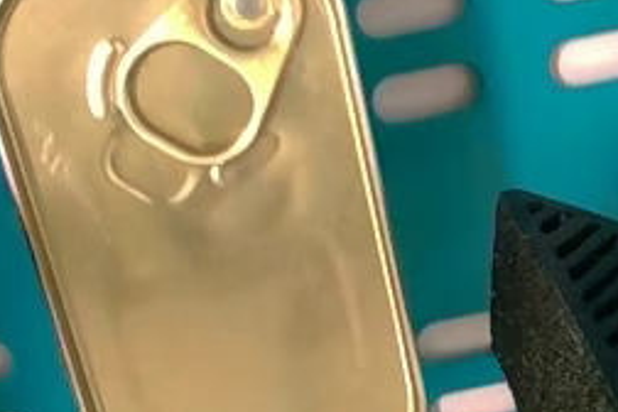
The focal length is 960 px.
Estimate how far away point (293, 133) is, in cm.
15.1
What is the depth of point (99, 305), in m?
0.16
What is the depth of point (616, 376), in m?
0.09
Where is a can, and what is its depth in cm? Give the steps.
Position in the image: (221, 334)
Endpoints: (37, 267), (381, 188)
Apparent size = √((381 − 37)² + (267 − 188)²) = 353 px
Real size ≈ 5.7 cm
Depth = focal length × real size / apparent size = 960 × 5.7 / 353 = 15.5 cm
